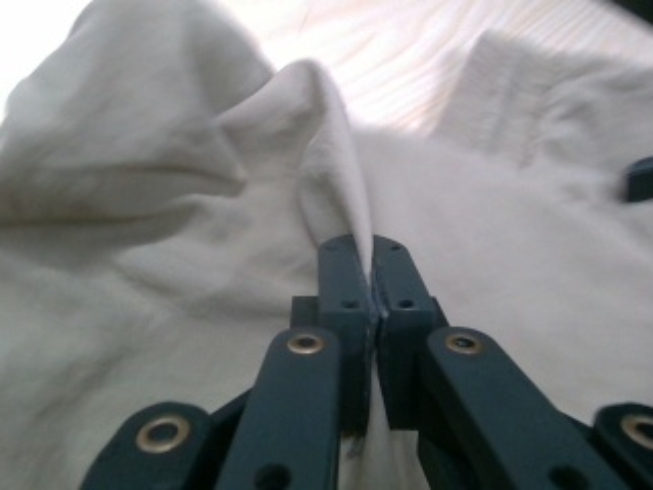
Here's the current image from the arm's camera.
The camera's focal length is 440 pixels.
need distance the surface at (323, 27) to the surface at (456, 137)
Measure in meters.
About 0.106m.
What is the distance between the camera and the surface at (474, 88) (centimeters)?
Roughly 26.8cm.
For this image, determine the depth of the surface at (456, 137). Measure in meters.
The surface at (456, 137) sits about 0.247m away.
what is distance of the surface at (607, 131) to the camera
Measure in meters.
Its depth is about 0.252m.
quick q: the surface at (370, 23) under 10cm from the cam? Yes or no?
no
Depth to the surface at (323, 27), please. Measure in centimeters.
26.9cm, roughly.
